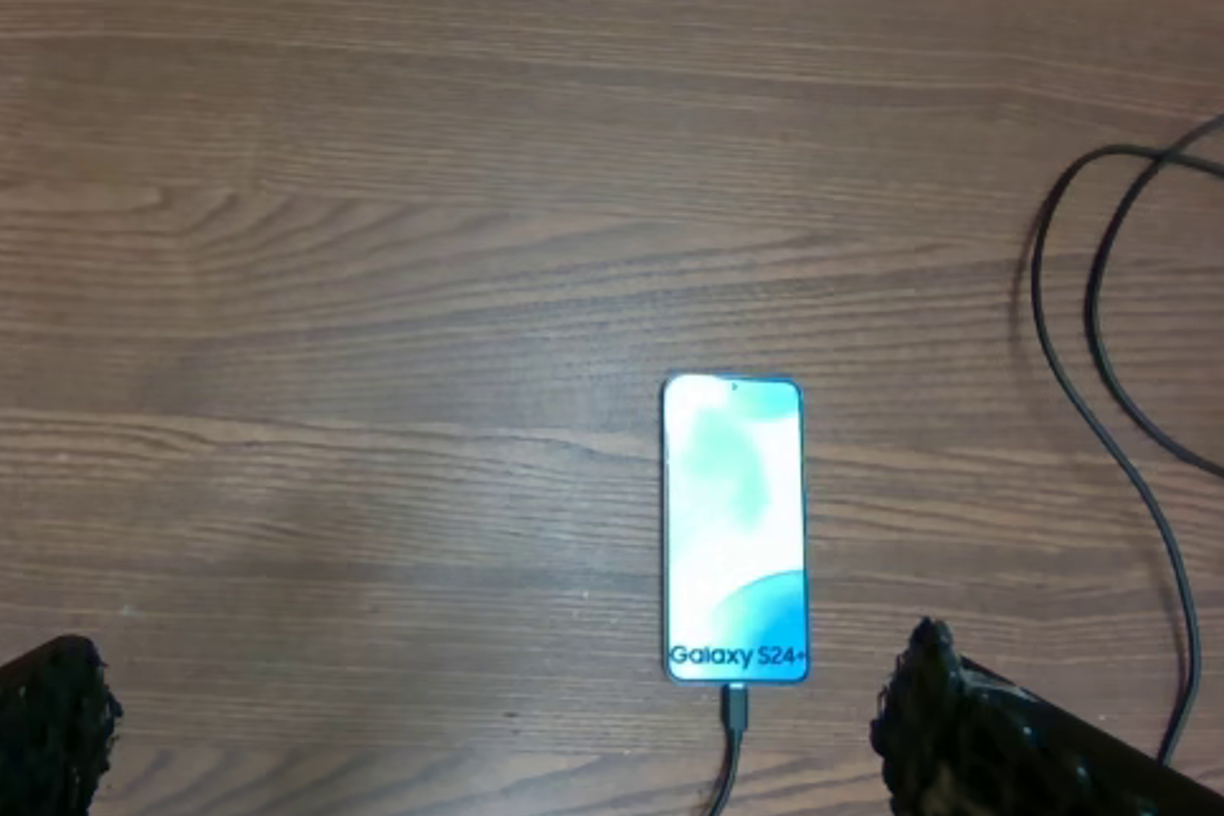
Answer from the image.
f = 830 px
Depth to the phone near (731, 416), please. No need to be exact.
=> 44 centimetres
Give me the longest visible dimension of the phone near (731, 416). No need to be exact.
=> 16 centimetres
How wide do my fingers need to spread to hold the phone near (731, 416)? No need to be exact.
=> 7 centimetres
